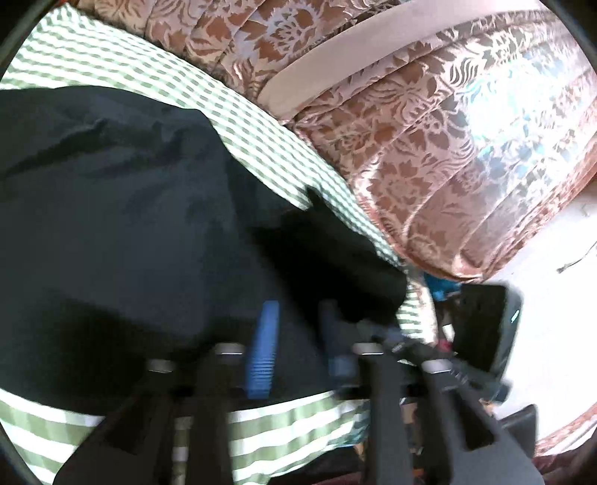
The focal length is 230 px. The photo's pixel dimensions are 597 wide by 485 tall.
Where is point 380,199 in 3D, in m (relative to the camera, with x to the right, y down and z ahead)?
(0.239, -0.148, 0.633)

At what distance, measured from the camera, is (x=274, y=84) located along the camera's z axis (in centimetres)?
37.7

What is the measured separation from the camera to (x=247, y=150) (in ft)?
1.02

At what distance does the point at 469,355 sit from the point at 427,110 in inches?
18.75

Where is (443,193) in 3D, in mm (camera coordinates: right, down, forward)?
(424, -164, 560)

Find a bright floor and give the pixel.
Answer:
[552,336]

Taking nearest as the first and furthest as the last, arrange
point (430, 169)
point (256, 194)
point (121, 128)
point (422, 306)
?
1. point (121, 128)
2. point (256, 194)
3. point (430, 169)
4. point (422, 306)

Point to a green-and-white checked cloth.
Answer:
(156, 71)

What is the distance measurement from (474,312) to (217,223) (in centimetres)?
24.2

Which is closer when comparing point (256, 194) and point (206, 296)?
point (206, 296)

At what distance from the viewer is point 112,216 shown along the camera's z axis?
11.1 centimetres

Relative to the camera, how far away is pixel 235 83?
14.58 inches

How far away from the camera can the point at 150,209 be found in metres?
0.13

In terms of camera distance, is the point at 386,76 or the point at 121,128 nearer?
the point at 121,128

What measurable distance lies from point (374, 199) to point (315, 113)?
307mm

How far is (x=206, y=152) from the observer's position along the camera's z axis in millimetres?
180

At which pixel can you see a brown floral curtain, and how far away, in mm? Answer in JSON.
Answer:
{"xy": [429, 149], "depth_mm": 472}

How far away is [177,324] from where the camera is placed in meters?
0.12

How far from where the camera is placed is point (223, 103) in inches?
12.42

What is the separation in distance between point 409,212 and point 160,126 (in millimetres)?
645
